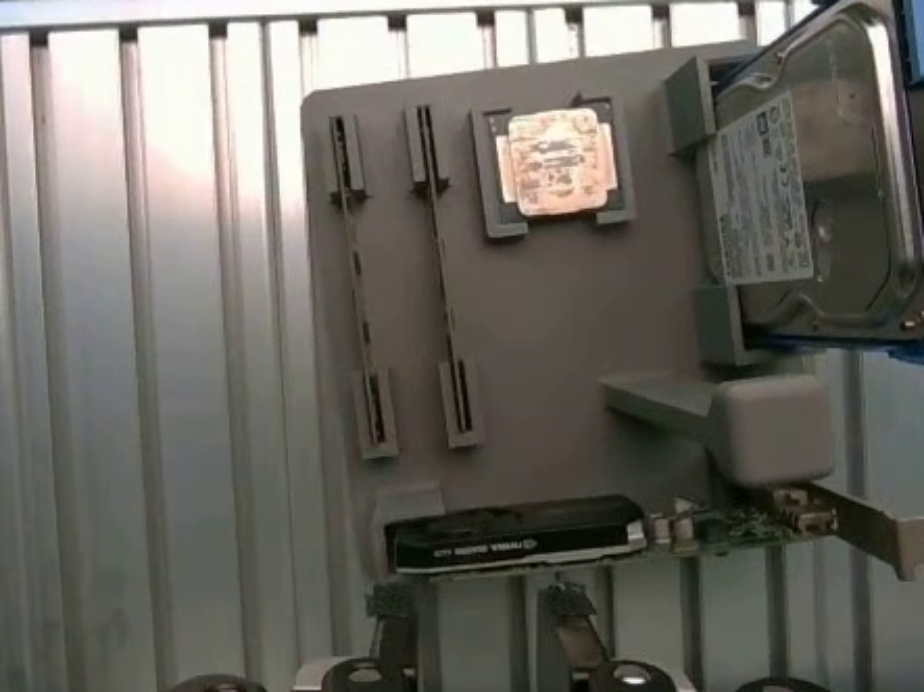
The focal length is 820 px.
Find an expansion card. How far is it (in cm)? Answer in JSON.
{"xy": [514, 538], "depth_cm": 28.8}
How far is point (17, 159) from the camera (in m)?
0.362
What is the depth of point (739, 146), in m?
0.311
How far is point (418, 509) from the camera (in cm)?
33.0
